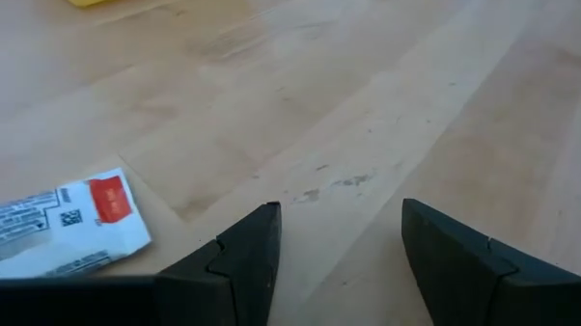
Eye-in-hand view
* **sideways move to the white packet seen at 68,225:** left: 9.1 centimetres
